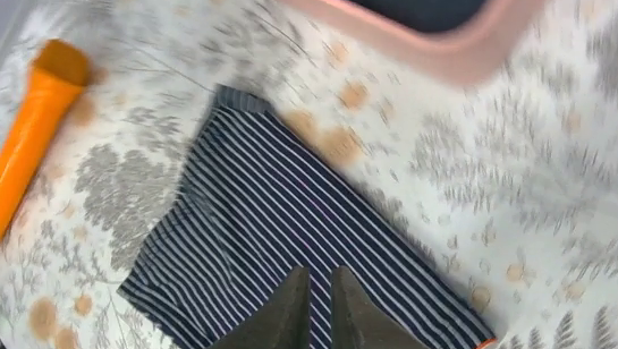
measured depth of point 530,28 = 32 cm
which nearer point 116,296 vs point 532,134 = point 532,134
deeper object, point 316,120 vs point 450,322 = point 316,120
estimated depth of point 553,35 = 31 cm
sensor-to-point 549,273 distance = 28 cm
